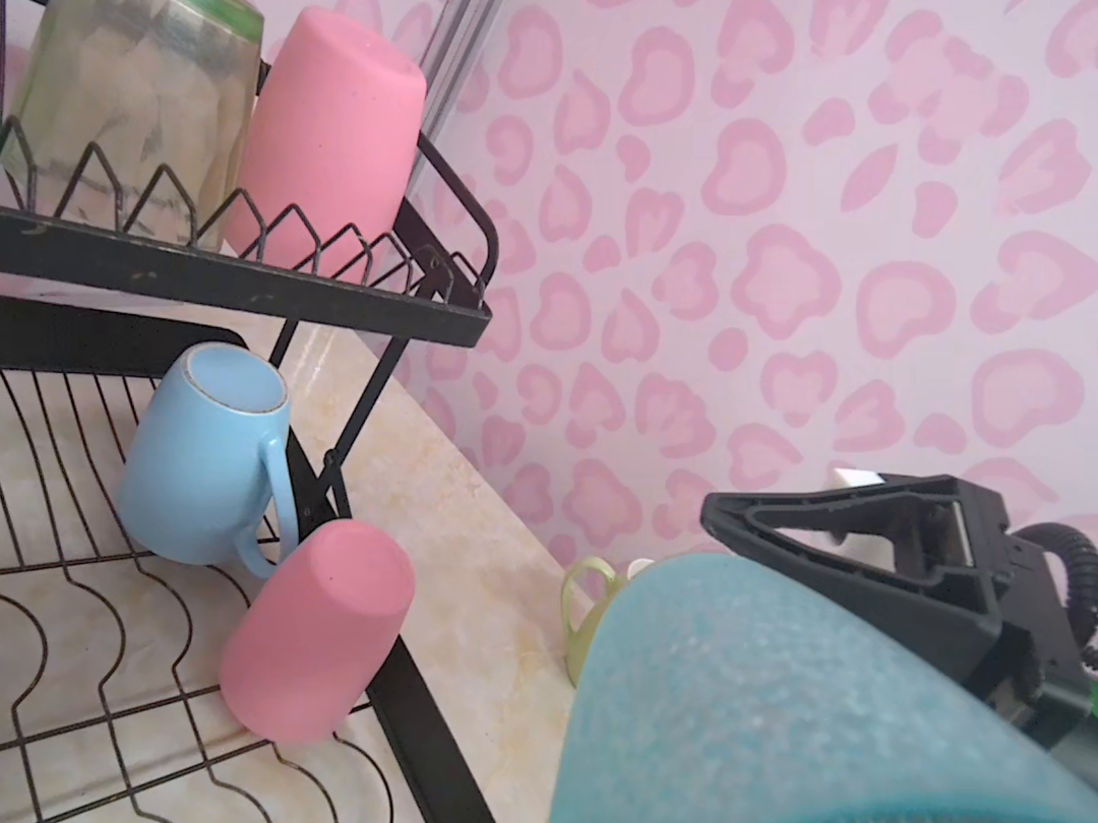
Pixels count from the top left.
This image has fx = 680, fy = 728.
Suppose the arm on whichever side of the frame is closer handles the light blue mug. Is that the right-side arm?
No
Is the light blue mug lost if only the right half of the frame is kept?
Yes
